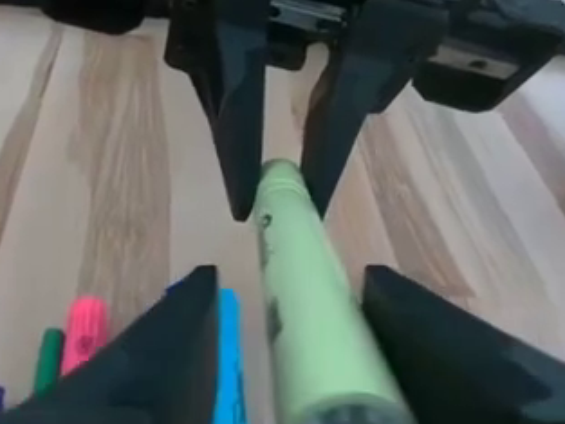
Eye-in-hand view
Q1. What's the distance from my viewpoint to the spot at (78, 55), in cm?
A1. The depth is 43.6 cm.

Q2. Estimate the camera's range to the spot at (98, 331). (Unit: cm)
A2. Approximately 26.2 cm.

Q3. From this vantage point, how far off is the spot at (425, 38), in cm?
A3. Roughly 19.2 cm from the viewpoint.

